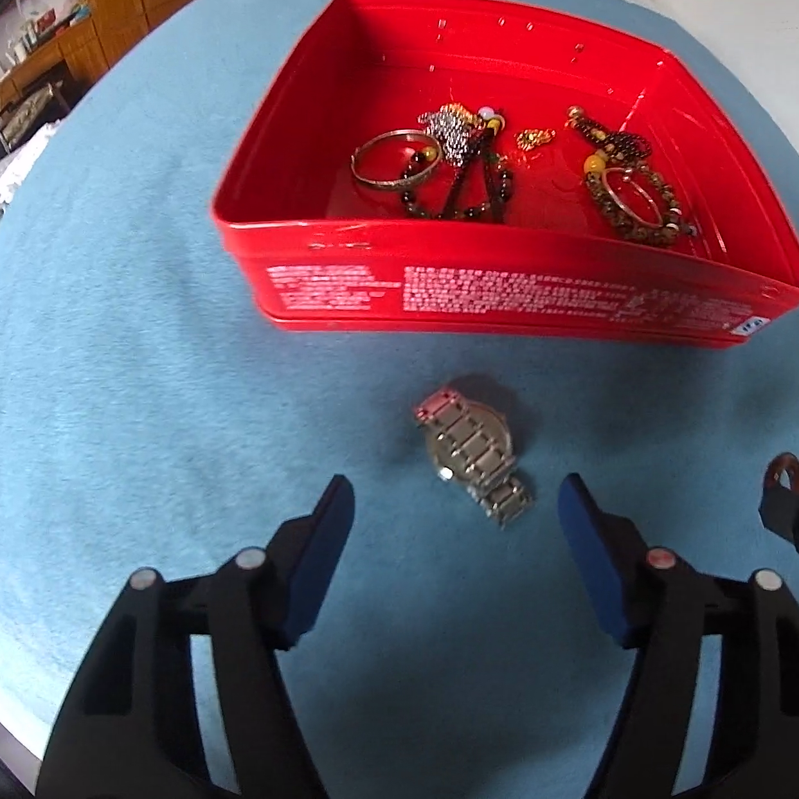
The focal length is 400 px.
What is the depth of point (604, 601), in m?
0.074
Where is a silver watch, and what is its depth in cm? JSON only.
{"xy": [468, 438], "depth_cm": 13.5}
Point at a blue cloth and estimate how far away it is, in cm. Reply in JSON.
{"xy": [126, 414], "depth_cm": 12.6}
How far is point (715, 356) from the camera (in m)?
0.178
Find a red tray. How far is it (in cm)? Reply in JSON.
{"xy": [329, 252], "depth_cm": 10.2}
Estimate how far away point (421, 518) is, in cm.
13.6
